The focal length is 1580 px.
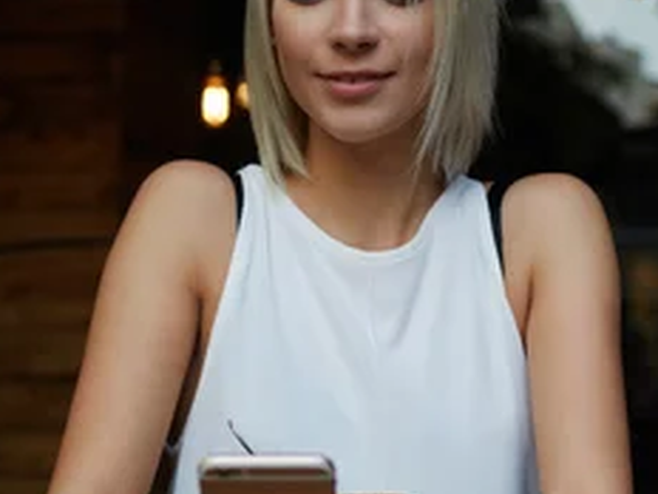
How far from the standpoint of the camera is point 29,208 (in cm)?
415

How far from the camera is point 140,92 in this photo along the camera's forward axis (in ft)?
13.8

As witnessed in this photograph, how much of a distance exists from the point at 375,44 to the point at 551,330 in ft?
1.21

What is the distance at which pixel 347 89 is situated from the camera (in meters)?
1.61

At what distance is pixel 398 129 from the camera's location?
69.2 inches

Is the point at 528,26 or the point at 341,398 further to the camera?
the point at 528,26

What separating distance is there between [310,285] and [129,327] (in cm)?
22

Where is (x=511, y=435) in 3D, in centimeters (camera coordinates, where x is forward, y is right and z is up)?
(176, 20, -21)

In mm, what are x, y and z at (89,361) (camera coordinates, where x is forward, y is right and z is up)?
(1681, -251, -120)

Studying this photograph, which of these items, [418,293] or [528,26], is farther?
[528,26]

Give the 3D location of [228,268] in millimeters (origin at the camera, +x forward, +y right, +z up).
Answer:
(1786, -112, -24)

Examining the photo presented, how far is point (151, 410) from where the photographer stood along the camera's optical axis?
168cm

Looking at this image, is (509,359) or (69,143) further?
(69,143)

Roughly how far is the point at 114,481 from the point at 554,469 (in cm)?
44

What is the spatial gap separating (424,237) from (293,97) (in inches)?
8.7

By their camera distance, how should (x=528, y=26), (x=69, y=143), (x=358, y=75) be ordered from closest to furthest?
(x=358, y=75) < (x=69, y=143) < (x=528, y=26)

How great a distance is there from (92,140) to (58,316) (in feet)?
1.51

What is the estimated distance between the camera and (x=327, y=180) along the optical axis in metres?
1.84

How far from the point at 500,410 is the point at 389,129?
1.12 feet

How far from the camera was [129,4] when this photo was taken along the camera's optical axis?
415 centimetres

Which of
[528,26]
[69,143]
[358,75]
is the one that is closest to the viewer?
[358,75]

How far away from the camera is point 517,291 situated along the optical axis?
1778mm

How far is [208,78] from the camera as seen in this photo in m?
4.47
